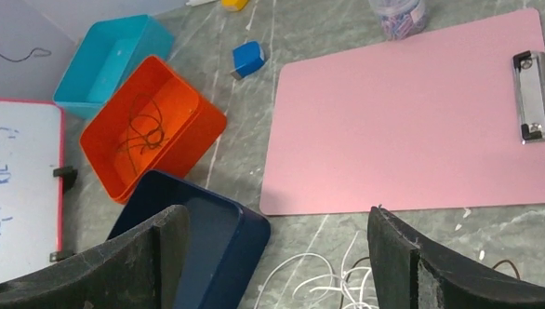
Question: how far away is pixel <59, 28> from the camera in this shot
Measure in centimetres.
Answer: I'd estimate 94.5 cm.

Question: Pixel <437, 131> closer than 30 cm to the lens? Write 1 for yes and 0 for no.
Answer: 0

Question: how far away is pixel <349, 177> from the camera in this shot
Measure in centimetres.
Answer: 44.1 cm or so.

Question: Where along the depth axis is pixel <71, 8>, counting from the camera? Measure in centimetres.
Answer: I'd estimate 87.1 cm.

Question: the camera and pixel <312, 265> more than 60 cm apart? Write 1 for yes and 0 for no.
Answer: 0

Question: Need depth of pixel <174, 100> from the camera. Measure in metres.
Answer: 0.660 m, roughly.

